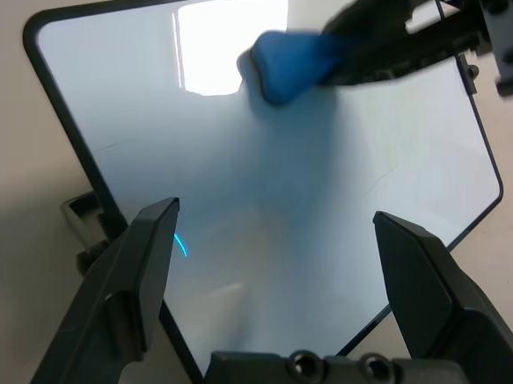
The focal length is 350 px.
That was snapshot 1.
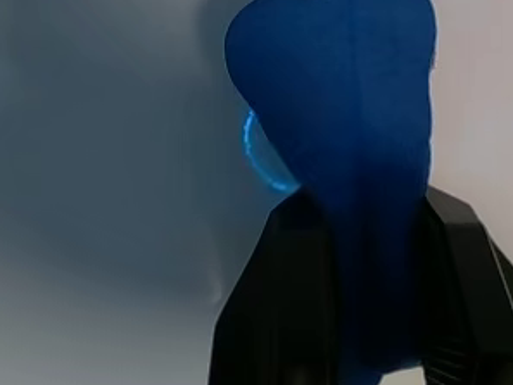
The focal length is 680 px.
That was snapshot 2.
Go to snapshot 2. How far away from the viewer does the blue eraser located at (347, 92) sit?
4.9 inches.
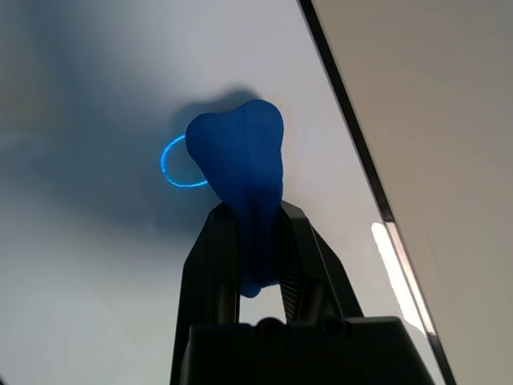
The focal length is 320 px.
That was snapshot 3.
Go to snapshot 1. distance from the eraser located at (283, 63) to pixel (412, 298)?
5.2 inches.
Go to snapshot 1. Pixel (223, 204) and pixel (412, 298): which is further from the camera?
Pixel (223, 204).
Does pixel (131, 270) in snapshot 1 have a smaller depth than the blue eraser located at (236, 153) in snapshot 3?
Yes.
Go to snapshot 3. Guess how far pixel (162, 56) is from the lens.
5.8 inches.
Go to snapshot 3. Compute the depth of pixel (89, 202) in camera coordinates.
6.5 inches.
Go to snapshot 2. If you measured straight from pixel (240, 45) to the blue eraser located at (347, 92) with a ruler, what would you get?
0.8 inches.
